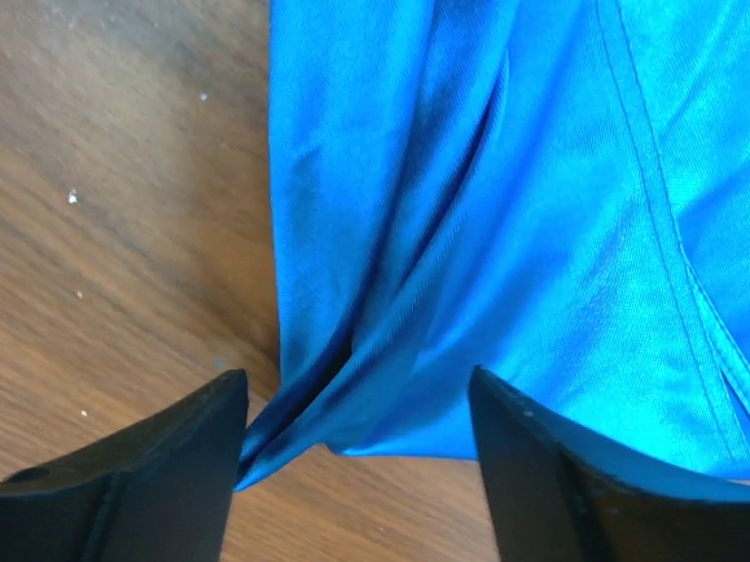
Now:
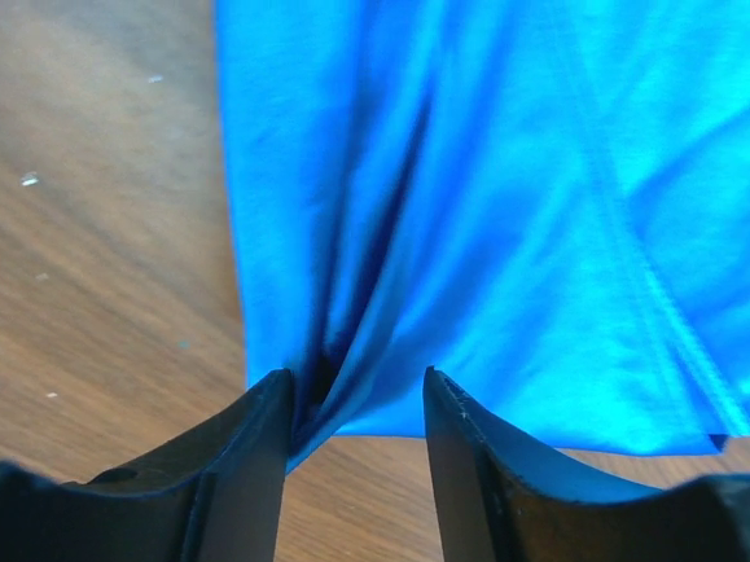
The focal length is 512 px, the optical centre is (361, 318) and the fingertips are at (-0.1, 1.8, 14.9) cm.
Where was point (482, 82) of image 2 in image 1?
[540, 100]
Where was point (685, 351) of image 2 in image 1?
[732, 374]
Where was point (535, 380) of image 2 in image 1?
[577, 400]
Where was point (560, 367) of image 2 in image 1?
[603, 387]
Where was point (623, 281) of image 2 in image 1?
[673, 301]
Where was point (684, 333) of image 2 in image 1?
[732, 355]
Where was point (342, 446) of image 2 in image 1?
[375, 466]
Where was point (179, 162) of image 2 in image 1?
[225, 181]
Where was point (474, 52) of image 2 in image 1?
[534, 70]
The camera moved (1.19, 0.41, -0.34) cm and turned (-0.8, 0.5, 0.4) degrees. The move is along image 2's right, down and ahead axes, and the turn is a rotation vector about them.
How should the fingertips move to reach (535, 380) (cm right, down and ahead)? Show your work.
Match in image 1: (577, 400)
Lens distortion: small
Corrected for the turn = (577, 400) rotated by (0.8, -0.5, -0.4) degrees = (572, 391)
Disparity in x = 572 - 535 = 37 px
Pixels from centre = 572 - 361 = 211 px
Depth = (focal length * move right - pixels from centre * move ahead) / disparity = (512 * 1.19 - 211 * (-0.34)) / 37 = (609.28 - (-71.74)) / 37 = 681.02 / 37 = 18.4 cm
Right of the camera = (x - centre x) * depth / focal length = (535 - 361) * 18.4 / 512 = 6.3 cm
Down from the camera = (y - centre y) * depth / focal length = (380 - 318) * 18.4 / 512 = 2.2 cm
From the fingertips = (right, down, depth) - fingertips = (6.3, 2.2, 18.4) - (-0.1, 1.8, 14.9) = (6.4, 0.4, 3.5) cm
Between the fingers? no
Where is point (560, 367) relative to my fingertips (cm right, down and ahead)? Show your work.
Match in image 1: (603, 387)
Lens distortion: small
Corrected for the turn = (603, 387) rotated by (0.8, -0.5, -0.4) degrees = (598, 378)
Disparity in x = 598 - 560 = 38 px
Pixels from centre = 598 - 361 = 237 px
Depth = (focal length * move right - pixels from centre * move ahead) / disparity = (512 * 1.19 - 237 * (-0.34)) / 38 = (609.28 - (-80.58)) / 38 = 689.86 / 38 = 18.2 cm
Right of the camera = (x - centre x) * depth / focal length = (560 - 361) * 18.2 / 512 = 7.1 cm
Down from the camera = (y - centre y) * depth / focal length = (367 - 318) * 18.2 / 512 = 1.7 cm
From the fingertips = (right, down, depth) - fingertips = (7.1, 1.7, 18.2) - (-0.1, 1.8, 14.9) = (7.2, -0.1, 3.3) cm
Between the fingers? no
